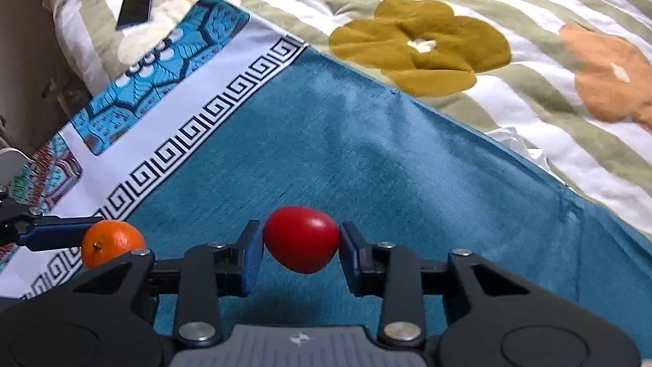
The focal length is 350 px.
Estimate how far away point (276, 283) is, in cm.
18.1
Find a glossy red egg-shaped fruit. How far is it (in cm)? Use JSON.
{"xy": [301, 239], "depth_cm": 13.1}
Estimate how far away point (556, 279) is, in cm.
15.0
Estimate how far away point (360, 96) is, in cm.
24.3
